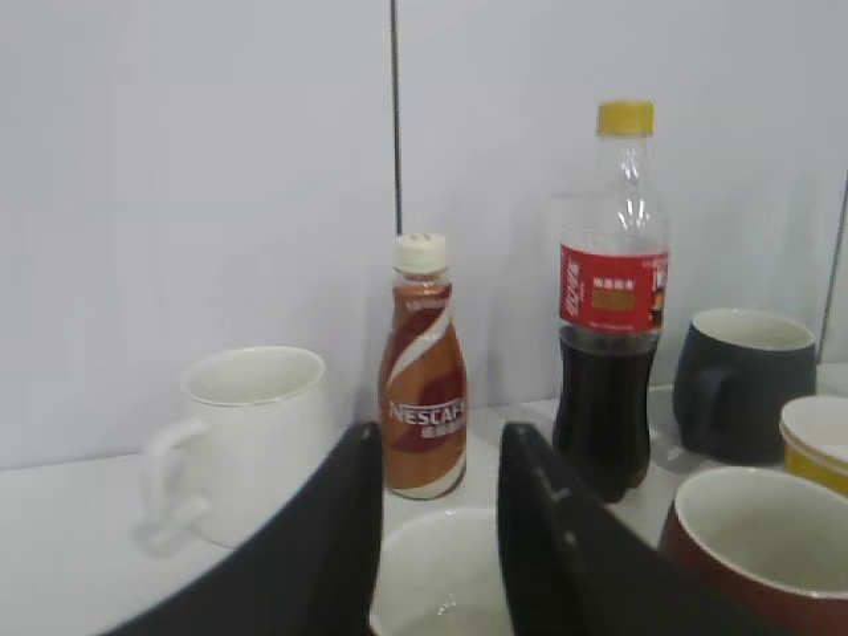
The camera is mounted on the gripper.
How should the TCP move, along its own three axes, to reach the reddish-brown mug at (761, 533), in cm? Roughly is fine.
right 15 centimetres; down 13 centimetres; forward 14 centimetres

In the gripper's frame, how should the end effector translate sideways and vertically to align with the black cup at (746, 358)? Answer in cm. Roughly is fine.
right 20 centimetres; down 12 centimetres

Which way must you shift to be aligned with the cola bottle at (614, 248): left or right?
right

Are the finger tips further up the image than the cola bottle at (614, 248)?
no

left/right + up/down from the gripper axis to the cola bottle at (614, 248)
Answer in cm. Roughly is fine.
right 10 centimetres; down 3 centimetres

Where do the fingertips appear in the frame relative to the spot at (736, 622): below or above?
above

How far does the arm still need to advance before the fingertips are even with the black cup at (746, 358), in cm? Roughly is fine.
~29 centimetres

